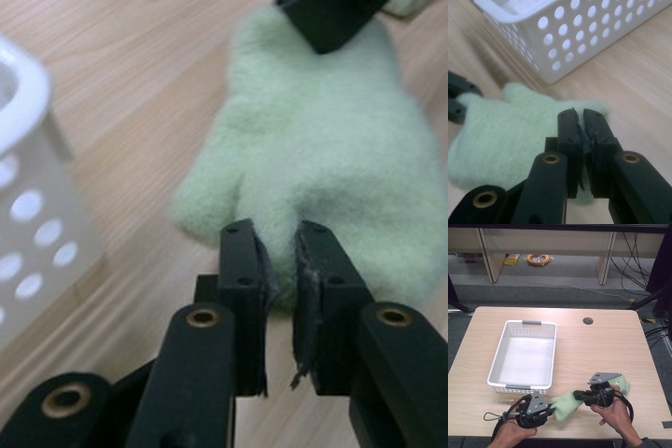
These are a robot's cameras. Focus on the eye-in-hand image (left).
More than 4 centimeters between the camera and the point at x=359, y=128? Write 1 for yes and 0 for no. 1
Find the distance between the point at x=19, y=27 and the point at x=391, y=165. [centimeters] 25.0
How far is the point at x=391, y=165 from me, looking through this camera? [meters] 0.089
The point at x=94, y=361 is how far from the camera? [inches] 5.6
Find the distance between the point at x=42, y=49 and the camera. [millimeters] 236
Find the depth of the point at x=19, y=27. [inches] 9.8
